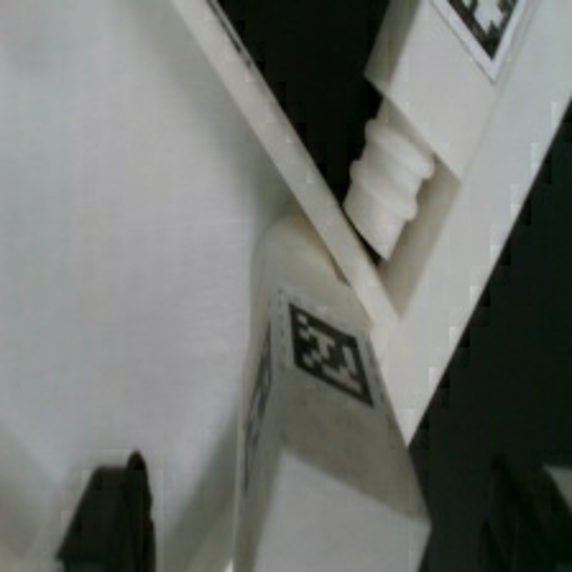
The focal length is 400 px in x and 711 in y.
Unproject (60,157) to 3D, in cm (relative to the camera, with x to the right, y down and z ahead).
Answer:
(-8.2, -2.5, 14.5)

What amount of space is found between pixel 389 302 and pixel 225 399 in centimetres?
7.3

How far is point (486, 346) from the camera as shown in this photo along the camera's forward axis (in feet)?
0.58

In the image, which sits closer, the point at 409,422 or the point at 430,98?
the point at 430,98

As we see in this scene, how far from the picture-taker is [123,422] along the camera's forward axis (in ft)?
0.56

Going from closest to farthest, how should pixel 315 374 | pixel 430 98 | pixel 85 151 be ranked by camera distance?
pixel 315 374 < pixel 430 98 < pixel 85 151

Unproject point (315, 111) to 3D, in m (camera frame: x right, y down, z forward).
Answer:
(0.009, -0.036, 0.151)

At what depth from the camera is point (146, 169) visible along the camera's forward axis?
0.15 metres

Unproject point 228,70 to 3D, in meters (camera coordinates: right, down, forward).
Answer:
(-0.018, -0.035, 0.120)

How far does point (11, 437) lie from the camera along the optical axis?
0.549ft

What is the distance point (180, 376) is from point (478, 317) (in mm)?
127

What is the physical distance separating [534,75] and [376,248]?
57 millimetres

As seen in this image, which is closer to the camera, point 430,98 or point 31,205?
point 430,98

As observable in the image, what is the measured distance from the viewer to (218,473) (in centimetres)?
17.8

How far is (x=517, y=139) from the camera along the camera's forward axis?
5.08 inches

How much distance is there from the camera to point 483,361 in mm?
178

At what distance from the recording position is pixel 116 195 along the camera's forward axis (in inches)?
5.90

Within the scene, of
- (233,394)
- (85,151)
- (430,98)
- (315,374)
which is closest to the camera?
(315,374)

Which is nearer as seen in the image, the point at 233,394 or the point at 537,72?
the point at 537,72

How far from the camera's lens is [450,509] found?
193 mm

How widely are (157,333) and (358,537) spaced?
112mm

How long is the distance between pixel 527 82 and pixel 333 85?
63mm

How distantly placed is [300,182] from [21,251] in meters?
0.11
